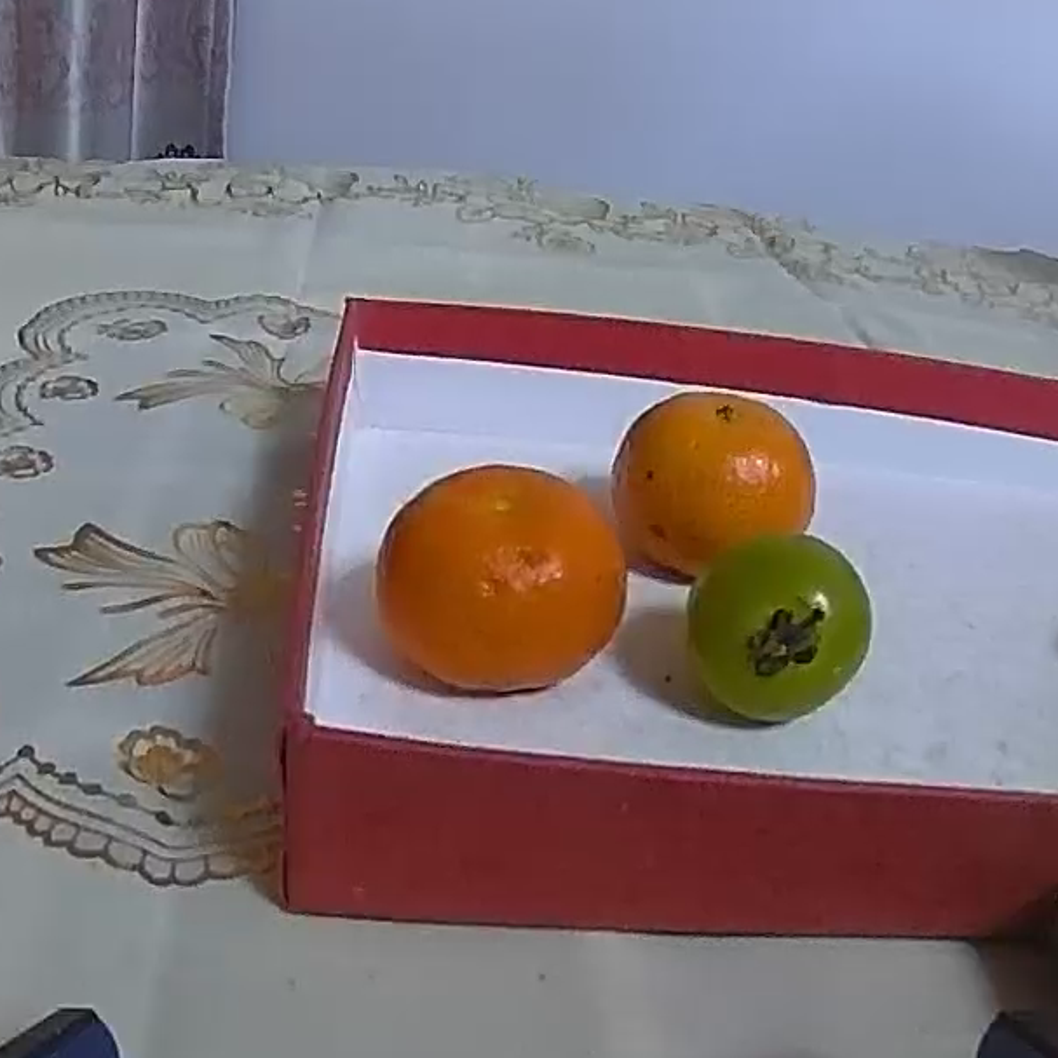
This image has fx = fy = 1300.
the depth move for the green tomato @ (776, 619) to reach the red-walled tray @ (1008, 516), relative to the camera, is farther
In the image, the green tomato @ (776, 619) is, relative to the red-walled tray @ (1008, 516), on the left.
